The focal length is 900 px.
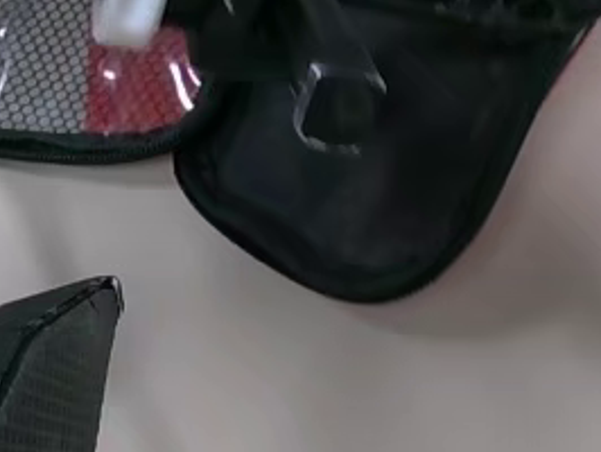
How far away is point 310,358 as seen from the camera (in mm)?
214

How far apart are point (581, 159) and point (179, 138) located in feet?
0.356

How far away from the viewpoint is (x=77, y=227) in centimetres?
23.7

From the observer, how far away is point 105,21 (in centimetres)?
15.9

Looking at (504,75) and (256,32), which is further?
(504,75)

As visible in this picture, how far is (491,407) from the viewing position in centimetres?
20.3

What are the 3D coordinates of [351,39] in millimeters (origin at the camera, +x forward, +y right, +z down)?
(146, 8, -30)

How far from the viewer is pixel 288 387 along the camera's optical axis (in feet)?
0.689

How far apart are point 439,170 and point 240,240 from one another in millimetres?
55

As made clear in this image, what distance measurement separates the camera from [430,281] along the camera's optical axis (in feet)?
0.724

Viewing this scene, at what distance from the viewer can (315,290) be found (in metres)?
0.222

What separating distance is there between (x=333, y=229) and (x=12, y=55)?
10.6 centimetres

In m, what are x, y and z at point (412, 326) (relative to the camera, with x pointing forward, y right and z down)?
(0.216, 0.027, 0.024)

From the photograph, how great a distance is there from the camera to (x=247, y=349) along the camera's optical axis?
21.6cm

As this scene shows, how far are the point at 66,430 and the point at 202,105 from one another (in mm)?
168

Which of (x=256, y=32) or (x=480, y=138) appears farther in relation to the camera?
(x=480, y=138)

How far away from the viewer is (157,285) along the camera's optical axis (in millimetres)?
227

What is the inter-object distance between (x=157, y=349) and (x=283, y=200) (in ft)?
0.165

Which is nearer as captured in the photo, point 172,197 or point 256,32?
point 256,32

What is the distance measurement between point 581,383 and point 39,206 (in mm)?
146

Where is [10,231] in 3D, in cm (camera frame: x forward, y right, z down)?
(23.7, -7.7, 0.1)
